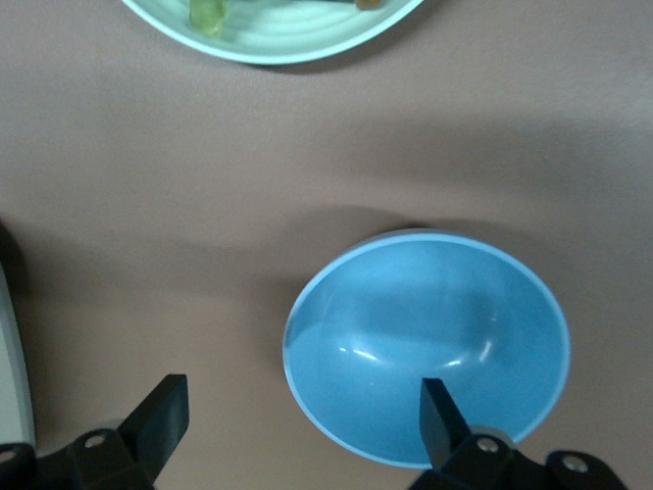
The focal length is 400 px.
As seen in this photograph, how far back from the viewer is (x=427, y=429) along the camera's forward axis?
139 mm

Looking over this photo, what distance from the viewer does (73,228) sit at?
252mm

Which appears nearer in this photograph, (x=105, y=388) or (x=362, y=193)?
(x=362, y=193)

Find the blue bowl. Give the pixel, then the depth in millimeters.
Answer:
(428, 342), 243 millimeters

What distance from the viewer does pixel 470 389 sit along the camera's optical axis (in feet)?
0.759

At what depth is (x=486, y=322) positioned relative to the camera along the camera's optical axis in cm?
22.9

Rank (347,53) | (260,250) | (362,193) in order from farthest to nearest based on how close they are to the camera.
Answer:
1. (260,250)
2. (362,193)
3. (347,53)

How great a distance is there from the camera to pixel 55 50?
214mm

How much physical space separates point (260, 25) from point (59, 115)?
0.436 feet

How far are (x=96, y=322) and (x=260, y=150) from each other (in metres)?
0.174

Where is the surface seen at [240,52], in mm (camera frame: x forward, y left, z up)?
(181, 41, 91)

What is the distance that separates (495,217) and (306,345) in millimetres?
126

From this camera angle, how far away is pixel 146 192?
0.778 ft

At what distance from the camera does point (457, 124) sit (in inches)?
7.97

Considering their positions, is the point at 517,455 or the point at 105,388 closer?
the point at 517,455

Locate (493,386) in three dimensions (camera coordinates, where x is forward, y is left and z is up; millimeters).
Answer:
(223, -93, -78)

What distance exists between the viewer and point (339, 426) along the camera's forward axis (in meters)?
0.222

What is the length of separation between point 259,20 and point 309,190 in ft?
0.285
